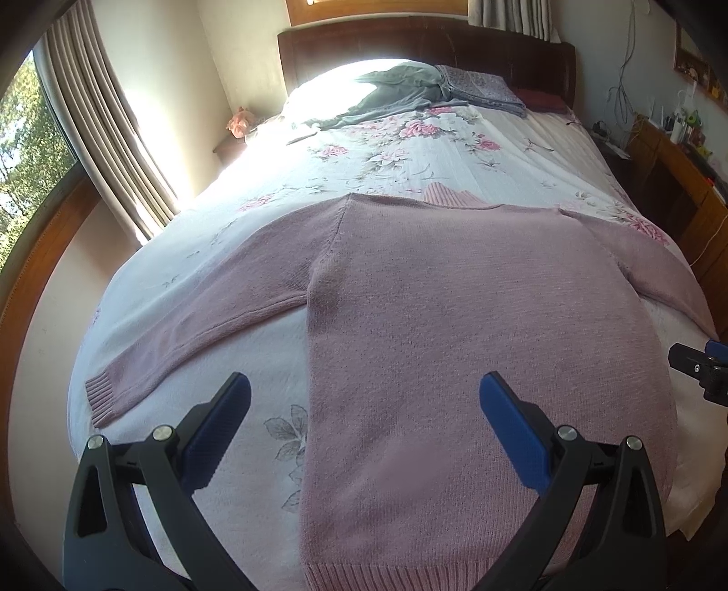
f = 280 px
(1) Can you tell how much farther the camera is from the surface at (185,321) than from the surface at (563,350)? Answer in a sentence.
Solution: I'd say 0.127 m.
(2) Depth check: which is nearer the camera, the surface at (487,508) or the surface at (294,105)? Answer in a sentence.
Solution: I'd say the surface at (487,508).
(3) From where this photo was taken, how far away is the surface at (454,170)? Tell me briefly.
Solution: Looks like 0.643 m.
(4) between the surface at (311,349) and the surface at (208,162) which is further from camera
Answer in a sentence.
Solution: That would be the surface at (208,162).
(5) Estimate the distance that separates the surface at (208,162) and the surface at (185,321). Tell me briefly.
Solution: Around 1.671 m.
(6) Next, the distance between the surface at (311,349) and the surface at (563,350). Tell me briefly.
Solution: Roughly 0.244 m in a straight line.
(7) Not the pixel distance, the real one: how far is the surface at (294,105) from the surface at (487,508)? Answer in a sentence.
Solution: The distance is about 1.397 m.
